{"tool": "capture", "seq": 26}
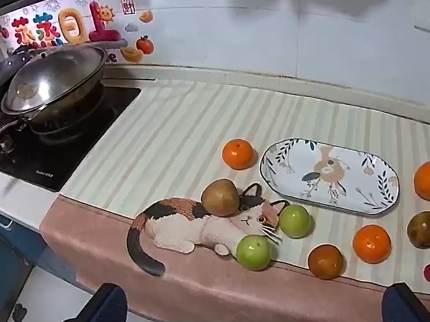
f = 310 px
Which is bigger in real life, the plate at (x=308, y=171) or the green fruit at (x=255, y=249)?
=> plate
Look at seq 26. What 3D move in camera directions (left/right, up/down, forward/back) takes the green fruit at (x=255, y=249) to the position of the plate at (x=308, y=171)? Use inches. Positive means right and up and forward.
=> [4.3, 5.1, 6.1]
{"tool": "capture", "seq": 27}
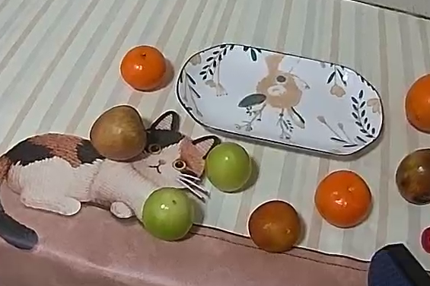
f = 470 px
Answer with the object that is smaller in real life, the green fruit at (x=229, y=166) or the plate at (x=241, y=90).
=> green fruit
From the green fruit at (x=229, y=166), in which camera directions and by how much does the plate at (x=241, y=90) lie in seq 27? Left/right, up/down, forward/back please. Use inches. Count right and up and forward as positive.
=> [1.2, 3.5, 4.8]
